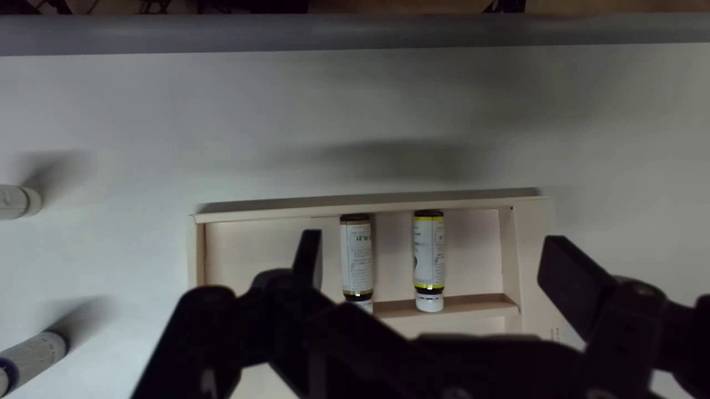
width check, the yellow-banded bottle located at x=429, y=249 vs 10 millimetres: is it wider
yes

How long is the yellow-banded bottle located at x=429, y=249, as best you can tell? Give it in millimetres. Roughly is fine. Number only.
81

Please report the distance between the lens and the brown-banded bottle located at x=356, y=255. Give it in millimetres. Roughly is fine. Number only.
308

